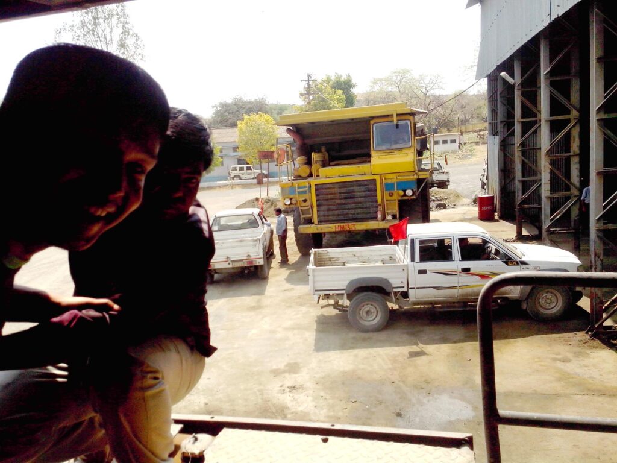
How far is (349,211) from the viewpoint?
472 inches

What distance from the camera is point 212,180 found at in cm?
4534

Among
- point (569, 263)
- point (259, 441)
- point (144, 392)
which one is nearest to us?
point (144, 392)

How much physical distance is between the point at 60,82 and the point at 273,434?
217 centimetres

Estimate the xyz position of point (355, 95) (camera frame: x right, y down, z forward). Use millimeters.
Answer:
(4506, -12945, 48031)

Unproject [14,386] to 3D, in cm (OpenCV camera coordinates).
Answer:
(-98, 52, 169)

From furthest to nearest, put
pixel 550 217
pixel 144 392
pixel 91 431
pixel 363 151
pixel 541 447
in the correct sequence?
pixel 363 151
pixel 550 217
pixel 541 447
pixel 91 431
pixel 144 392

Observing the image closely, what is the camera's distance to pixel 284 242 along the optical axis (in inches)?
519

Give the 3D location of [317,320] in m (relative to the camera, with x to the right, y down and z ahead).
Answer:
(0.16, 1.56, 8.87)

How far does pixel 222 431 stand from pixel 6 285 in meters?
1.88

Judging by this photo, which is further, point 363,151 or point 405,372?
point 363,151

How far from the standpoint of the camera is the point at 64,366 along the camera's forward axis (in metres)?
1.81

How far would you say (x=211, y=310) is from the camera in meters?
9.82

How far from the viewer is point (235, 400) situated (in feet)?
20.5

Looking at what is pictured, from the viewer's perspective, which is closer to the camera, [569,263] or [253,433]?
[253,433]

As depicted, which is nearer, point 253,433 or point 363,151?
point 253,433

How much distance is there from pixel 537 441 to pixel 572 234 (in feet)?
34.8

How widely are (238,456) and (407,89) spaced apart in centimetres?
6512

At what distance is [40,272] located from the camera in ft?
43.7

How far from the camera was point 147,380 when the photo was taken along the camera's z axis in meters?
1.57

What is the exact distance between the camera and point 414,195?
11.6 meters

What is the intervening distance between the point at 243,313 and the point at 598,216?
6.16m

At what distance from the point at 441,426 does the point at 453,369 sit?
4.78ft
